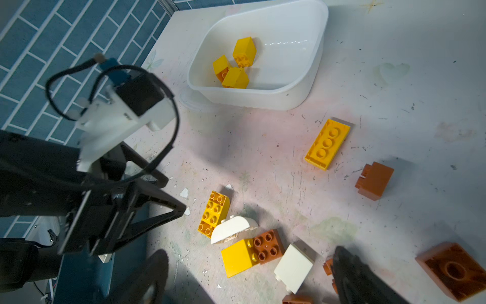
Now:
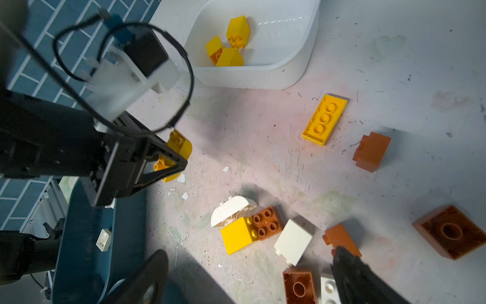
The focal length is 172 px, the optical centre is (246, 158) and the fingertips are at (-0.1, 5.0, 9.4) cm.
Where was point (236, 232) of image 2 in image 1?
[237, 254]
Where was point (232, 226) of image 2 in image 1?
[232, 248]
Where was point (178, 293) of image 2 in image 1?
out of view
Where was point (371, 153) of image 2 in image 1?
[373, 183]
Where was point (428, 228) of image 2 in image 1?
[431, 266]
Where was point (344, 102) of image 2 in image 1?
[347, 127]
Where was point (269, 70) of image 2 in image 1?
[273, 94]
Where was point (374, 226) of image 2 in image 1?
[376, 257]
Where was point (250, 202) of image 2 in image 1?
[251, 223]
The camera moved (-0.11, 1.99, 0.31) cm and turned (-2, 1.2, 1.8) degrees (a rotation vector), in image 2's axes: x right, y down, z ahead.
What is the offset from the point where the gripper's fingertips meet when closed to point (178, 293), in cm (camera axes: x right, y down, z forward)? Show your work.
In image 1: out of view, so can't triangulate
Estimated depth ~ 25.6 cm
Right of the camera ~ -10.3 cm
Down from the camera ~ 18.9 cm
From the fingertips = (right, down, depth) - fingertips = (-10.3, 18.9, 25.6) - (-0.1, 5.0, 9.4) = (-10.2, 13.9, 16.2) cm
If I closed now, would that point be between the fingertips? no
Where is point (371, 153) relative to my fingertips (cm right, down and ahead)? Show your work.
In image 1: (373, 183)
Lens distortion: small, but non-square pixels can throw off triangulation
Estimated depth ~ 18.4 cm
Right of the camera = (x - centre x) * depth / focal length = (371 - 246) * 18.4 / 172 = 13.4 cm
Down from the camera = (y - centre y) * depth / focal length = (153 - 158) * 18.4 / 172 = -0.5 cm
From the fingertips = (right, down, depth) - fingertips = (13.4, -0.5, 18.4) - (-0.1, 5.0, 9.4) = (13.5, -5.5, 9.0) cm
If I closed now, would that point be between the fingertips? no
